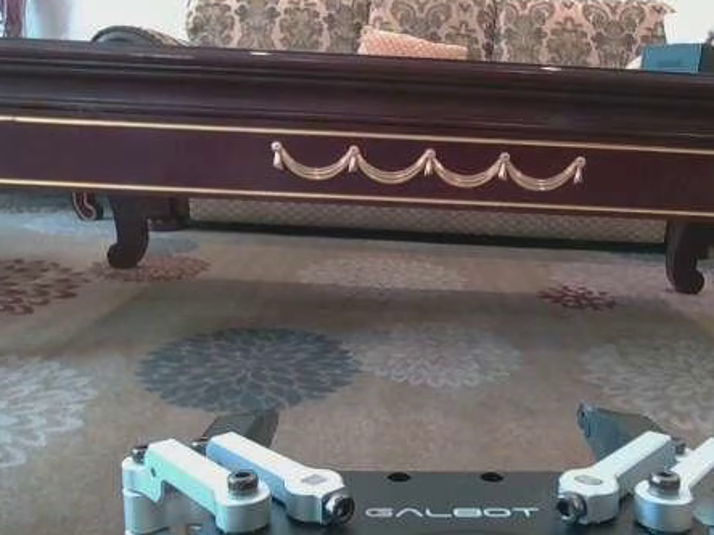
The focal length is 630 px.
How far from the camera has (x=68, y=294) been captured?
147.1cm

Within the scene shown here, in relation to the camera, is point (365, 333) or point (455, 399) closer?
point (455, 399)

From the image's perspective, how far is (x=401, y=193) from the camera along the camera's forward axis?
92.8 cm

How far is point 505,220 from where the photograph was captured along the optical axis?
2.08 metres

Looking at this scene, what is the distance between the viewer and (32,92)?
3.002 feet

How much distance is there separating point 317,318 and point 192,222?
3.358 feet

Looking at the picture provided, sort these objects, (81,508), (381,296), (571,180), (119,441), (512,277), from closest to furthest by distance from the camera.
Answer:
1. (81,508)
2. (119,441)
3. (571,180)
4. (381,296)
5. (512,277)

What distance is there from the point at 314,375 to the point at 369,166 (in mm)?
373

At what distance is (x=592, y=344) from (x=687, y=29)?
65.9cm

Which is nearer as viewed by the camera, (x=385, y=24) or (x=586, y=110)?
(x=586, y=110)

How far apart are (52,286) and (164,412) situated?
753 mm

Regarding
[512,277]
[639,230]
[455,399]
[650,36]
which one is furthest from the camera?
[650,36]

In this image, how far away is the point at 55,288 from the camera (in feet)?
4.95

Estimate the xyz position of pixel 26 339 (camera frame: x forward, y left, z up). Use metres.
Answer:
(1.187, 0.603, -0.133)

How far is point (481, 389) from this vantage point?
102.3 centimetres

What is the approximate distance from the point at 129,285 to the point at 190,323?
343 mm

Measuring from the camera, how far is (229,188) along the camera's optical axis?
941 millimetres

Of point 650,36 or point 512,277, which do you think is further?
point 650,36

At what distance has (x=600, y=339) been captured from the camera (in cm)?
127.0

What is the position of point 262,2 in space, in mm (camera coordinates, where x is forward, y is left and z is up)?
(2597, 380, 1082)

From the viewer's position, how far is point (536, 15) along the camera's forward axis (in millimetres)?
2524

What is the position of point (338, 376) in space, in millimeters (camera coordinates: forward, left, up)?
(1064, 30, -184)

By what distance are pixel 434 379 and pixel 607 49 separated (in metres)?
2.00
